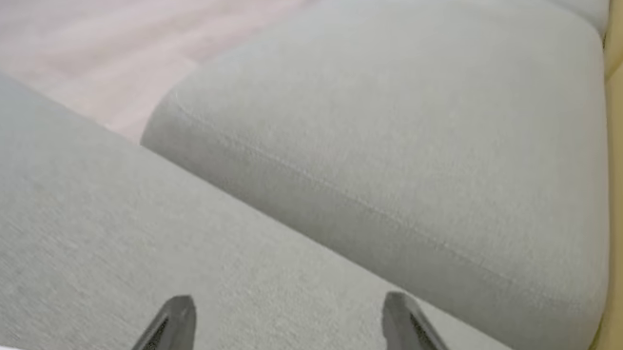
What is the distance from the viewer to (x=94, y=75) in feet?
3.945

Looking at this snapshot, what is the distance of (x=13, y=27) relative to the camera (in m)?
1.272

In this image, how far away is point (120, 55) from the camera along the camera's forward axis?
1.317 m

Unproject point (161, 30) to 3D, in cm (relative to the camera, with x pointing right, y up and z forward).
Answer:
(-46.7, 44.6, 150.4)

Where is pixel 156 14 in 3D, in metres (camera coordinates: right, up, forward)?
(-0.507, 0.522, 1.586)

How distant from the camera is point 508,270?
1.394 feet

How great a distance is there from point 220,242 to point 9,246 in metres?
0.150

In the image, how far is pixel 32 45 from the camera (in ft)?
4.043

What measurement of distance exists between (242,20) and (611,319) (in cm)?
157.6

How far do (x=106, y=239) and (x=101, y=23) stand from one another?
1290 mm

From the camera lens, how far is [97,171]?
396 mm

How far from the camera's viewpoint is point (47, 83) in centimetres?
110.9

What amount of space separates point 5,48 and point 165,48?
42.7 centimetres

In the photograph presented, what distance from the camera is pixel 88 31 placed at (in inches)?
53.91

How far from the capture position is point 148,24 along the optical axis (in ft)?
4.994

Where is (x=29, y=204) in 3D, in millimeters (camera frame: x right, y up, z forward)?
(-211, -22, 341)
